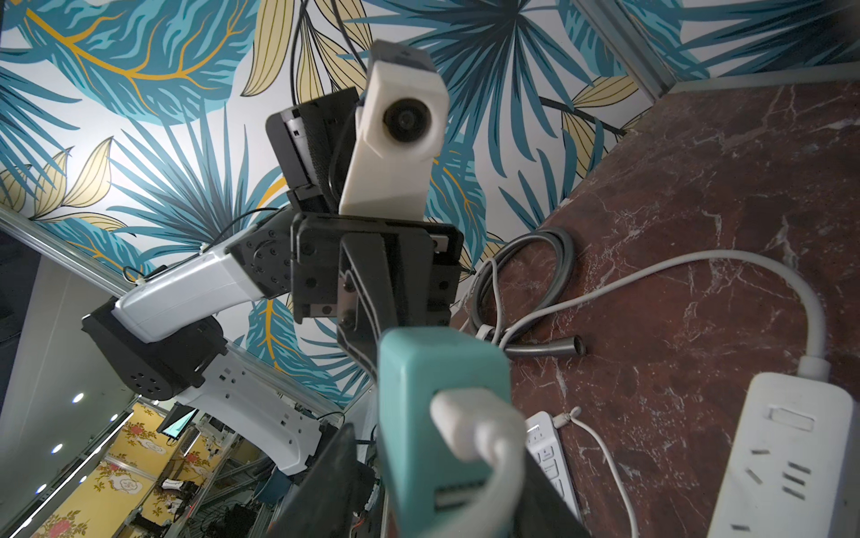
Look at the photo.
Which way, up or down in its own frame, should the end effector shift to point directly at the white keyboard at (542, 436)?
down
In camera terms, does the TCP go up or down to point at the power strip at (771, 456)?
down
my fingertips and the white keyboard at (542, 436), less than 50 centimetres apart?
yes
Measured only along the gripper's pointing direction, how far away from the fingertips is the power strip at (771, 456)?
about 4.8 centimetres
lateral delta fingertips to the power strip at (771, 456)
right by 20.0 centimetres
